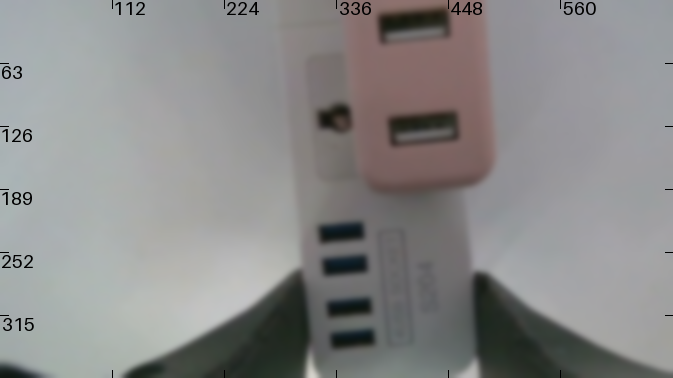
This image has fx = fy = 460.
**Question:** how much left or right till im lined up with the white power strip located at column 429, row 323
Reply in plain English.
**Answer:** Centering the tool tip on the white power strip located at column 429, row 323 calls for a sideways translation of 10 mm right.

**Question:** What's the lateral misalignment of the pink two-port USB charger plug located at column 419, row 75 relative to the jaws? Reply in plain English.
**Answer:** The TCP must translate sideways to align with the pink two-port USB charger plug located at column 419, row 75, by 6 mm right.

